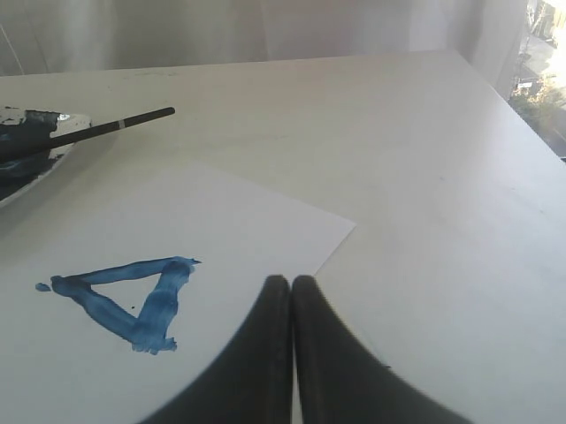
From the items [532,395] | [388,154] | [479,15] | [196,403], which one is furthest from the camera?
[479,15]

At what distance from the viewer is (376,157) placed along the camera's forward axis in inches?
17.89

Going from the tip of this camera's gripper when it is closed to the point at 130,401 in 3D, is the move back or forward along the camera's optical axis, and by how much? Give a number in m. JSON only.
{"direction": "forward", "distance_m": 0.131}

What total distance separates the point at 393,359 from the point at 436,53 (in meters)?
0.576

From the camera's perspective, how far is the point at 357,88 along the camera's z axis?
60.4 cm

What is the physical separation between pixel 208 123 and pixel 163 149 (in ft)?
0.248

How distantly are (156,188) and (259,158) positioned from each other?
0.111 meters

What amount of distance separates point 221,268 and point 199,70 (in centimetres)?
44.8

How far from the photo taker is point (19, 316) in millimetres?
304

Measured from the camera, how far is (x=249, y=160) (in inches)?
18.22

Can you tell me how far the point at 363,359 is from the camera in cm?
7.6

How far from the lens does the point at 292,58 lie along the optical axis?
780mm

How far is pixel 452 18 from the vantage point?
731 mm

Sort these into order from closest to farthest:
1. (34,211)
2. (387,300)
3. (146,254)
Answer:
(387,300)
(146,254)
(34,211)

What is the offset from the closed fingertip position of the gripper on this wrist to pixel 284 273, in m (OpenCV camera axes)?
(0.001, 0.027, 0.206)

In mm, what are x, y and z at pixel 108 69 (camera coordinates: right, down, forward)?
(-308, -220, 780)

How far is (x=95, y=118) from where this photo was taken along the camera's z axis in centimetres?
56.3

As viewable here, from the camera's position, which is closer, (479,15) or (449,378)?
(449,378)

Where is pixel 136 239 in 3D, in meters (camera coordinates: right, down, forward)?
(-0.121, 0.039, 0.365)

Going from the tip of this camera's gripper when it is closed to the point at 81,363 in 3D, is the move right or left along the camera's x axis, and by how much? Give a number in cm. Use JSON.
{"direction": "left", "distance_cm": 12.5}

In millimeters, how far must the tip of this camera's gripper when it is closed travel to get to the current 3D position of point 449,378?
181

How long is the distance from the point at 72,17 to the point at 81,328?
2.034 feet

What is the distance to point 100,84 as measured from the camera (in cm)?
65.9

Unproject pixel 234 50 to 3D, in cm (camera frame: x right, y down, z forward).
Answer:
(-8.2, -25.0, 77.0)

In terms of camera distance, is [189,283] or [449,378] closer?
[449,378]

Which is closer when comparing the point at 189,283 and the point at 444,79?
the point at 189,283

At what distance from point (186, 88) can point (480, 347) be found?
50.9cm
